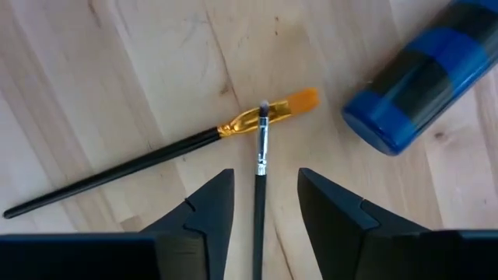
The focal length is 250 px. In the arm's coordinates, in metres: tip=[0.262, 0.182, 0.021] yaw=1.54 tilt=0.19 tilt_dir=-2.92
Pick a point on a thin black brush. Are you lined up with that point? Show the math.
Thin black brush: at (261, 155)
Where the gripper would land: (270, 163)
Offset right in the image ≈ -0.004 m
Offset up in the image ≈ 0.005 m
Image right, in the arm's axes = (cos(yaw), sin(yaw)) = (cos(1.54), sin(1.54)) = (0.031, 1.000)
Image up, in the arm's axes = (-sin(yaw), cos(yaw)) = (-1.000, 0.031)
Move = offset right × image right + offset up × image up = -0.004 × (0.031, 1.000) + 0.005 × (-1.000, 0.031) = (-0.005, -0.004) m
Target = tip + move = (0.262, 0.182) + (-0.005, -0.004) = (0.257, 0.178) m
Length of the move = √((-0.005)² + (-0.004)²) = 0.006 m
Lined up (within 0.02 m)? 0.006 < 0.02, so yes
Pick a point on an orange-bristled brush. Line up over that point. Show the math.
Orange-bristled brush: at (156, 159)
Where the gripper would land: (270, 163)
Offset right in the image ≈ -0.060 m
Offset up in the image ≈ 0.002 m
Image right, in the arm's axes = (cos(yaw), sin(yaw)) = (cos(1.54), sin(1.54)) = (0.031, 1.000)
Image up, in the arm's axes = (-sin(yaw), cos(yaw)) = (-1.000, 0.031)
Move = offset right × image right + offset up × image up = -0.060 × (0.031, 1.000) + 0.002 × (-1.000, 0.031) = (-0.004, -0.060) m
Target = tip + move = (0.262, 0.182) + (-0.004, -0.060) = (0.258, 0.122) m
Length of the move = √((-0.004)² + (-0.060)²) = 0.060 m
Already lined up (within 0.02 m)? 0.060 ≥ 0.02, so no
